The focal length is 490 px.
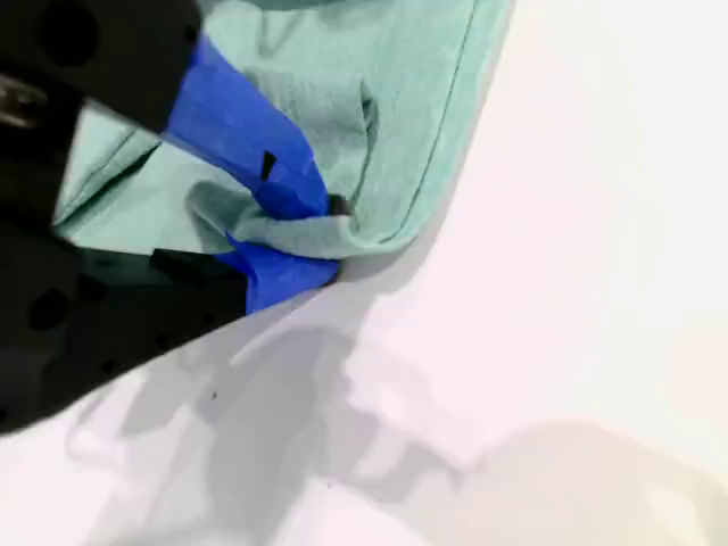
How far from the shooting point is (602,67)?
0.507ft

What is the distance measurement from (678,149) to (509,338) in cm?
7.6

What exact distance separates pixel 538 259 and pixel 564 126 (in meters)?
0.047

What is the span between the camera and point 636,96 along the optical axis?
14.8cm

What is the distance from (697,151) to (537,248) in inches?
1.99

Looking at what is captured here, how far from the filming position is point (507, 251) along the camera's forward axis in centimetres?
15.7

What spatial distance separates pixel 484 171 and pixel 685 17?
7.3cm

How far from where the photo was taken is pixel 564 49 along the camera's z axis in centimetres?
16.1

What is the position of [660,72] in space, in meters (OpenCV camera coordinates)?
(0.079, -0.062, 0.147)

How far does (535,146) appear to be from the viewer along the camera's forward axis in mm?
159

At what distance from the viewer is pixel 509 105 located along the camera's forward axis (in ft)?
0.539

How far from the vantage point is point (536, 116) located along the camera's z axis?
16.1 cm

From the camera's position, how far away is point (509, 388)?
150 millimetres

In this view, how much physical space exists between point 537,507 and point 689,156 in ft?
0.381

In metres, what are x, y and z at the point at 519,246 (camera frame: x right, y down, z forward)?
(0.041, -0.006, 0.156)

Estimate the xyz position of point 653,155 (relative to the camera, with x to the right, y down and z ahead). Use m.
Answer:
(0.076, -0.034, 0.143)

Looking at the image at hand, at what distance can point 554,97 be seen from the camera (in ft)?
0.522
